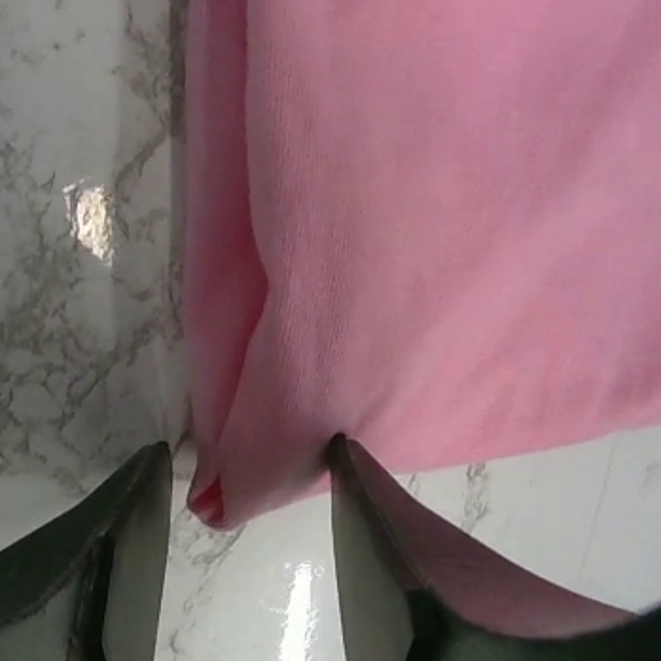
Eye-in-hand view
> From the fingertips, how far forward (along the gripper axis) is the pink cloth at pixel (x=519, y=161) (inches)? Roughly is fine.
~2 inches
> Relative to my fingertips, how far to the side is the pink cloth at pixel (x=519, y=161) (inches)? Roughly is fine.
right 2 inches
